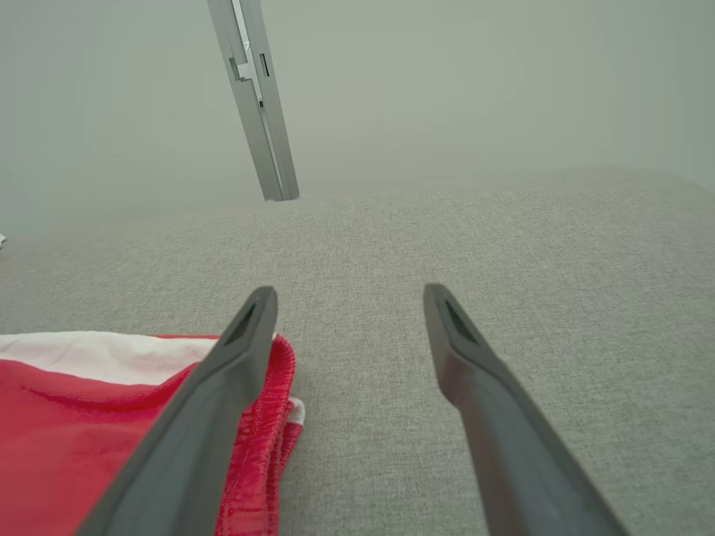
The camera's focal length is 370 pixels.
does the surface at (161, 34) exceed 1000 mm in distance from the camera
nope
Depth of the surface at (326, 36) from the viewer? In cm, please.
around 58.8 cm
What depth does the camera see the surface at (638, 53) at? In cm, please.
around 61.7 cm
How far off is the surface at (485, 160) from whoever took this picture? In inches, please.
around 28.3 in
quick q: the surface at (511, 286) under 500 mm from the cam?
yep
